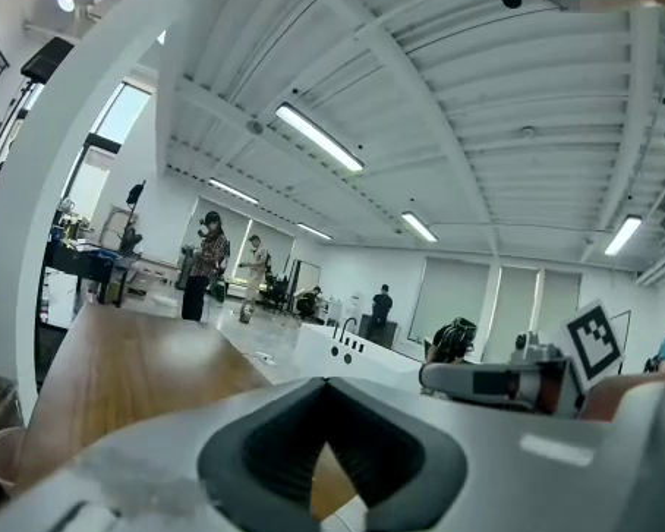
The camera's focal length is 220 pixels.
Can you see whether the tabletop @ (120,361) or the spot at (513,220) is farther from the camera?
The spot at (513,220).
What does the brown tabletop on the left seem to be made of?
Wood
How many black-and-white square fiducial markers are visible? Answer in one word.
One
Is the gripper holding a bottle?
No, it isn't.
